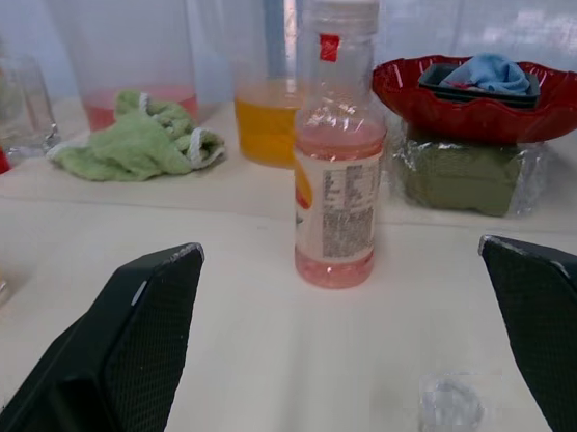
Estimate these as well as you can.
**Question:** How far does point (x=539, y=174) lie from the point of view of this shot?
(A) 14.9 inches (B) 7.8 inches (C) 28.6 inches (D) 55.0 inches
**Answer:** A

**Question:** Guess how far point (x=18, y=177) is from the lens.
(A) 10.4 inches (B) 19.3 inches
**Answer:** B

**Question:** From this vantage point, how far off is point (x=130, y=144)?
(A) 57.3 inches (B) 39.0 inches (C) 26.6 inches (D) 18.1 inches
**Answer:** D

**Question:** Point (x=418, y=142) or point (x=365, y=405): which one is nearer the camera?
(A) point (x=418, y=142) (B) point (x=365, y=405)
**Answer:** B

